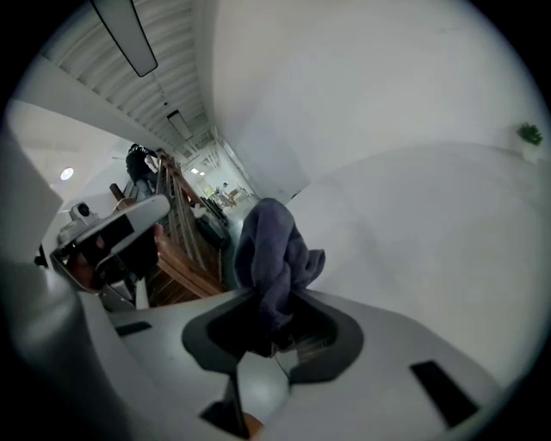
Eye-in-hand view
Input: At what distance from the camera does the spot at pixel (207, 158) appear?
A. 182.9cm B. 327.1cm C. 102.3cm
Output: B. 327.1cm
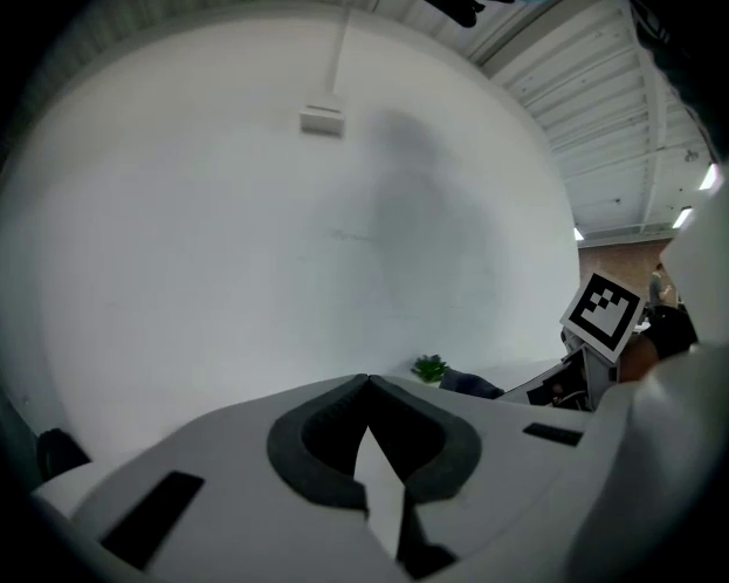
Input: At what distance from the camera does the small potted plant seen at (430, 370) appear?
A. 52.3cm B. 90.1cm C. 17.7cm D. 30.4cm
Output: D. 30.4cm
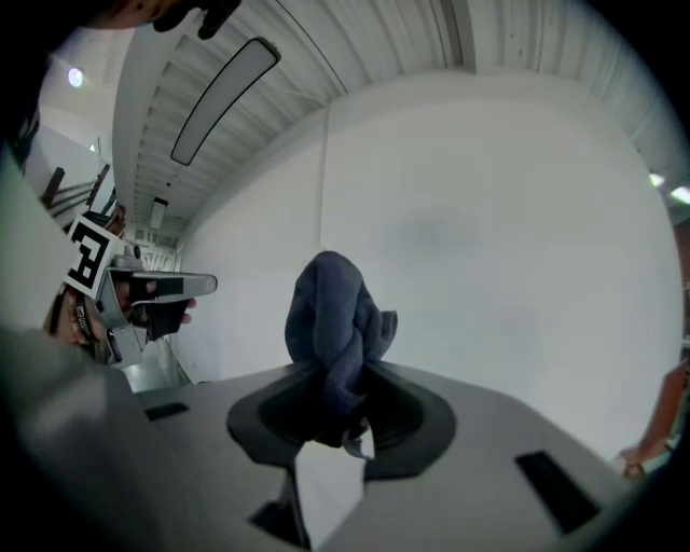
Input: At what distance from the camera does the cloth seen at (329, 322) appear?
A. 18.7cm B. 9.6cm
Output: B. 9.6cm
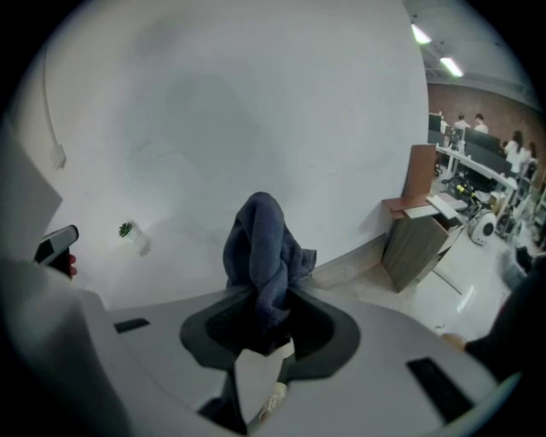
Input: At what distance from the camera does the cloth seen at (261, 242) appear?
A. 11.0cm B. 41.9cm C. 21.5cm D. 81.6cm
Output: A. 11.0cm
